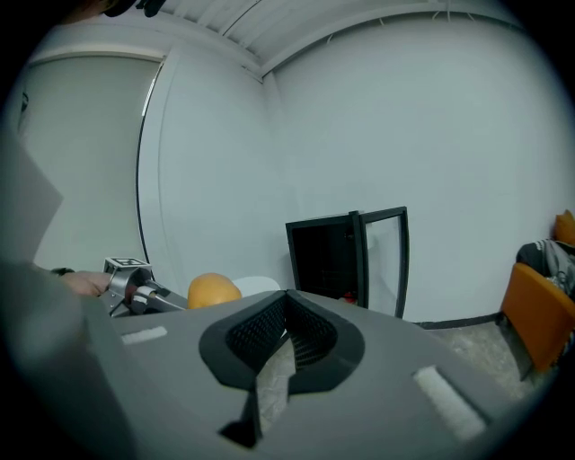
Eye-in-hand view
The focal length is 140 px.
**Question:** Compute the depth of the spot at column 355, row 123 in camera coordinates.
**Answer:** 75.4 centimetres

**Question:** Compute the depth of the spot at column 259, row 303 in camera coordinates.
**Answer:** 8.5 centimetres

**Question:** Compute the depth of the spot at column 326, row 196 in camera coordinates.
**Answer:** 96.5 centimetres

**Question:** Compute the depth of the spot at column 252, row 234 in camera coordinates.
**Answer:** 94.2 centimetres

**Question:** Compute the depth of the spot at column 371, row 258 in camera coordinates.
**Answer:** 51.6 centimetres

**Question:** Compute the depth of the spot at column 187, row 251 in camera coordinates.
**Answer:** 63.9 centimetres

